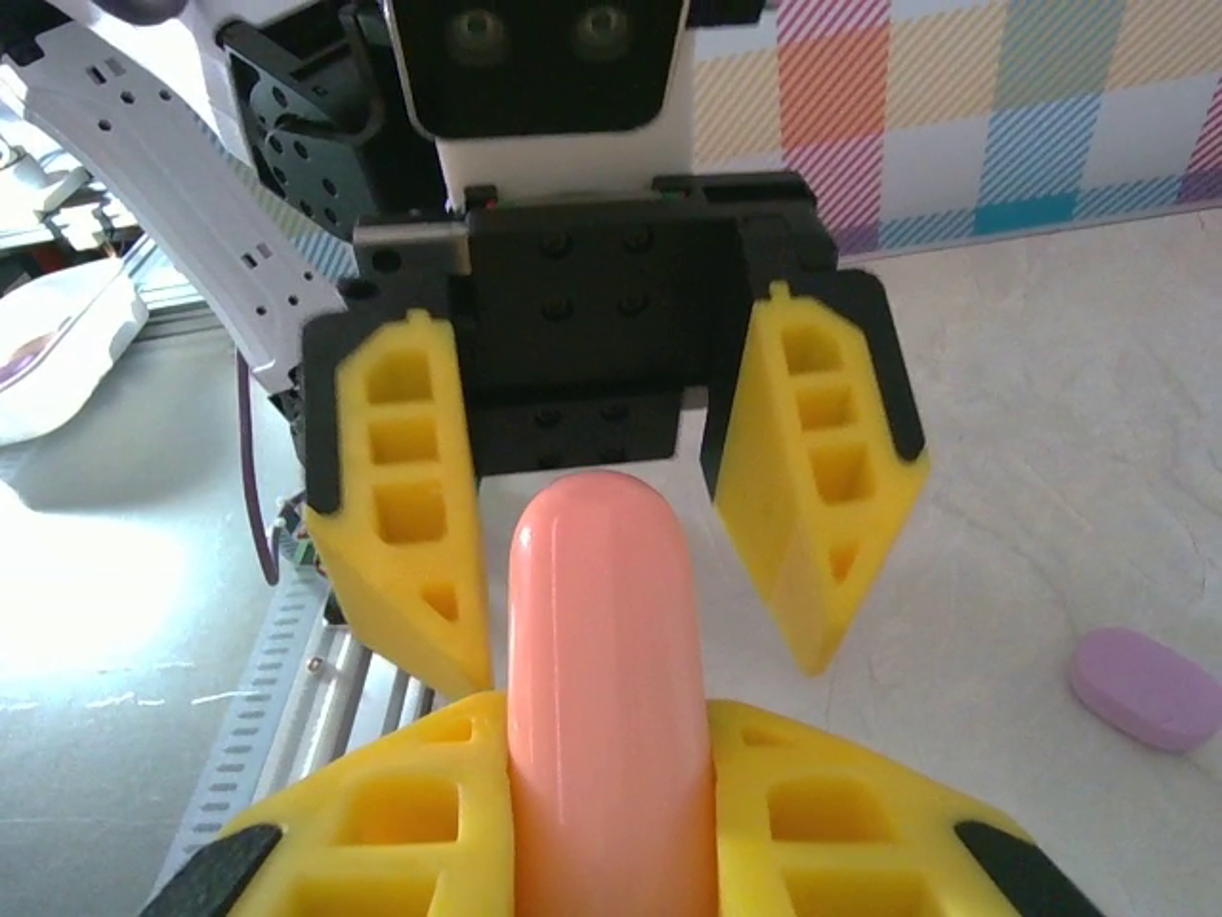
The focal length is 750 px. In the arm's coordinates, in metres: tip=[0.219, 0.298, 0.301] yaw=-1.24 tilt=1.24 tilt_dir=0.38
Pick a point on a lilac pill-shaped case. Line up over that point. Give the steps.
Lilac pill-shaped case: at (1146, 688)
Where the gripper would land: (614, 744)
Offset right in the picture ≈ 0.203 m
Offset up in the picture ≈ 0.124 m
Picture right, in the arm's axes = (cos(yaw), sin(yaw)) = (cos(-1.24), sin(-1.24)) = (0.325, -0.946)
Picture up, in the arm's axes = (-sin(yaw), cos(yaw)) = (0.946, 0.325)
Move = offset right × picture right + offset up × picture up = 0.203 × (0.325, -0.946) + 0.124 × (0.946, 0.325) = (0.183, -0.152) m
New position = tip + move = (0.219, 0.298) + (0.183, -0.152) = (0.402, 0.146) m
Distance to move = √(0.183² + (-0.152)²) = 0.238 m
Already lined up (within 0.02 m)? 0.238 ≥ 0.02, so no
